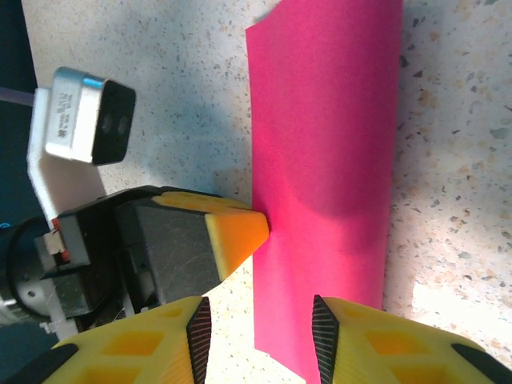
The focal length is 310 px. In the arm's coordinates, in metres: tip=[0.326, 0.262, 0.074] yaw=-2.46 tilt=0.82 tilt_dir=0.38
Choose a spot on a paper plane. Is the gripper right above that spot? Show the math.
Paper plane: at (324, 160)
Where the gripper would land: (353, 256)
Gap right in the picture ≈ -0.013 m
Gap up in the picture ≈ 0.039 m
Picture right, in the arm's axes = (cos(yaw), sin(yaw)) = (cos(-2.46), sin(-2.46)) = (-0.777, -0.630)
Picture up, in the arm's axes = (-sin(yaw), cos(yaw)) = (0.630, -0.777)
Move = gap right * picture right + gap up * picture up = -0.013 * (-0.777, -0.630) + 0.039 * (0.630, -0.777) = (0.035, -0.022) m
Goal = tip + move = (0.326, 0.262) + (0.035, -0.022) = (0.361, 0.240) m
Distance to move = sqrt(0.035^2 + (-0.022)^2) = 0.041 m
Lined up (within 0.02 m)? 0.041 >= 0.02, so no
